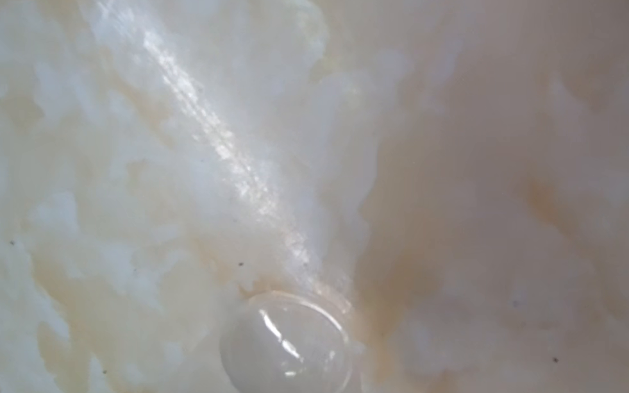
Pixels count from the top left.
1. Is pixel <381, 252> less than 7 inches out from the lens?
Yes
2. how much deeper in the frame is pixel <486, 334> than pixel <549, 1>
Give it in inches.
Just about 1.1 inches.
3. Between pixel <117, 265> and pixel <379, 61>, which is at greater depth?
The more distant is pixel <117, 265>.
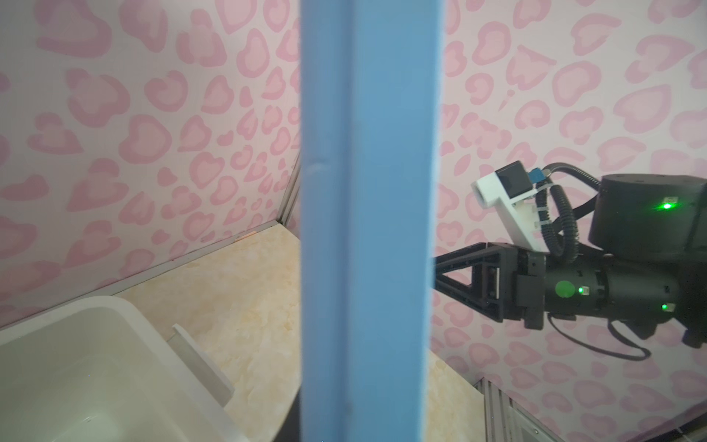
4. Is the white bin at <126, 318> less than 5 inches out from the lens?
No
5. how much deeper in the frame is pixel <253, 317> than pixel <67, 327>
Give it in inches.
Just about 10.5 inches.
6. Between pixel <516, 38> and pixel <595, 285>, which is at greater depth?
The more distant is pixel <516, 38>.
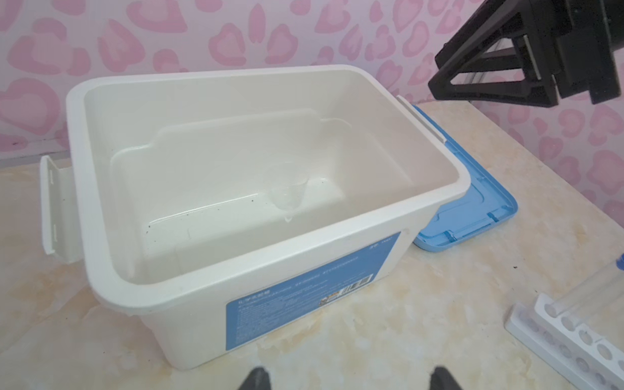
7. Is pixel <604, 6> less than 4.8 inches out from the lens?
No
8. Between pixel <615, 193> and pixel <448, 293>, which is at greater depth?
The more distant is pixel <615, 193>.
